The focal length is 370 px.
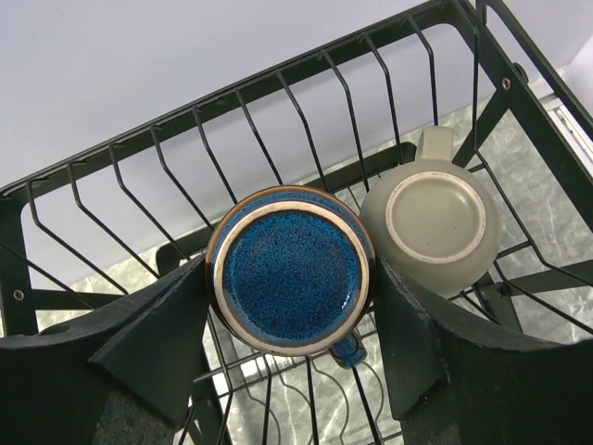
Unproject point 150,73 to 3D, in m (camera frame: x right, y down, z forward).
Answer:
(-0.094, -0.090, 0.222)

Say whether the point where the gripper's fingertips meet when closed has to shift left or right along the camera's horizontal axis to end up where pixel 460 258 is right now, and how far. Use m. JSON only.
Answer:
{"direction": "right", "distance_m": 0.068}

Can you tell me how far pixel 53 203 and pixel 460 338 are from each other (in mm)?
341

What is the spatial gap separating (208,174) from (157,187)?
48 mm

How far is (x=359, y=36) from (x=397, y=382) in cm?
15.2

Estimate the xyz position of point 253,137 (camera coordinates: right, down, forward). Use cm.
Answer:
(-4.6, -7.6, 33.3)

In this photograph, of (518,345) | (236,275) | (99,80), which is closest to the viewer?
(518,345)

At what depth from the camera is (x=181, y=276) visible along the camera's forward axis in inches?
4.63

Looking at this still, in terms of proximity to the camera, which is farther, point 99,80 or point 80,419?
point 99,80

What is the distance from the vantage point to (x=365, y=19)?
9.84 inches

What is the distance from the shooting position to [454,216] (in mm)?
149

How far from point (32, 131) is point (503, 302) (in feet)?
1.215

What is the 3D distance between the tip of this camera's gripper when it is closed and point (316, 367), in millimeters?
264

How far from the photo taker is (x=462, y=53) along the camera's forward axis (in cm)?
33.3

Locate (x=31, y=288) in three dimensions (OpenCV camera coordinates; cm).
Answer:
(-14.4, 3.6, 19.0)

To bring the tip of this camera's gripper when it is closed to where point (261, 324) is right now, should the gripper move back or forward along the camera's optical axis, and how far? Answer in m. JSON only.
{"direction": "back", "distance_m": 0.023}

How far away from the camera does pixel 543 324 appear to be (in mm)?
355

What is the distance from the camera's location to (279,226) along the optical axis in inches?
4.98

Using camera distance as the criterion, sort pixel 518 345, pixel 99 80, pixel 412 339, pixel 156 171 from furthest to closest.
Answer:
1. pixel 156 171
2. pixel 99 80
3. pixel 412 339
4. pixel 518 345

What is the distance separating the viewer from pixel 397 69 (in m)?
0.319

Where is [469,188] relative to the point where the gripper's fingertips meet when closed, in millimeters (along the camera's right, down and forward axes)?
(75, -32, 2)

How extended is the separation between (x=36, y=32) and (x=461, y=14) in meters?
0.208

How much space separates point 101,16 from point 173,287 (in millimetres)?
154

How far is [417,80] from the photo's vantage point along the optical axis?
1.131ft

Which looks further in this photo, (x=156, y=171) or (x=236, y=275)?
(x=156, y=171)

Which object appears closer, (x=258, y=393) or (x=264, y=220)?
(x=264, y=220)

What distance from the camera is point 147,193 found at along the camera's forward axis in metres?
0.345
